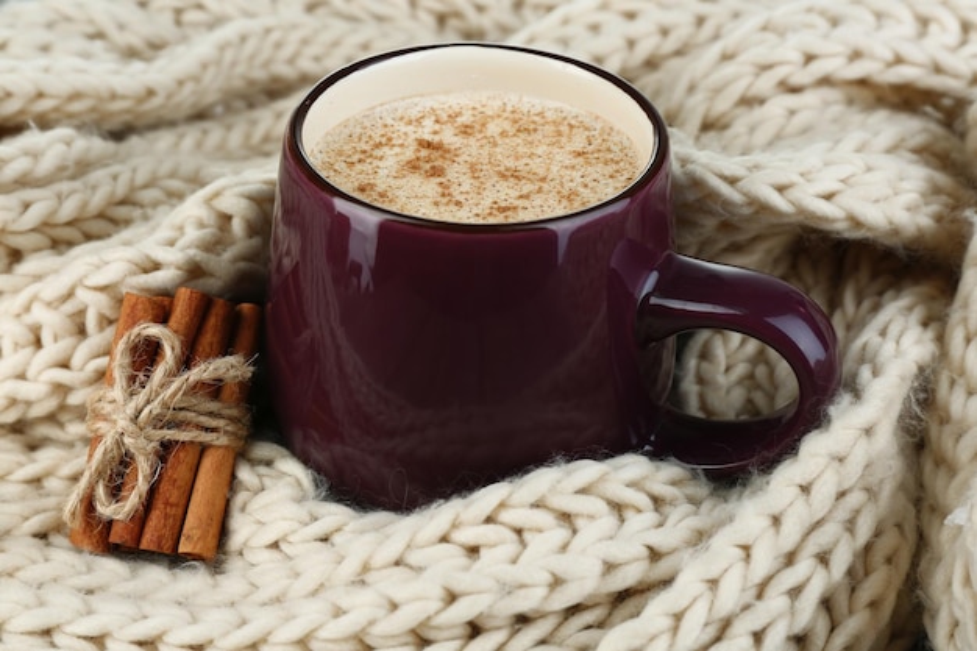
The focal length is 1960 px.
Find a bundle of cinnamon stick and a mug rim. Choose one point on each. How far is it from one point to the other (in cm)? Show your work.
Bundle of cinnamon stick: at (178, 462), depth ≈ 44.4 cm
Mug rim: at (476, 225), depth ≈ 40.3 cm
Gap across the image ≈ 8.5 cm
Depth gap = 44.4 − 40.3 = 4.1 cm
Total distance = √(gap across the image² + depth gap²) = √(8.5² + 4.1²) = 9.4 cm
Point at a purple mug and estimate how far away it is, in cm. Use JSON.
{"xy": [504, 311], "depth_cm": 41.1}
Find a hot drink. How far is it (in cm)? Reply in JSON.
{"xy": [479, 158], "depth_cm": 45.1}
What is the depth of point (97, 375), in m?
0.453
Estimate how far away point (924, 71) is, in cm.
48.9
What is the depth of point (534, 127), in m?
0.464
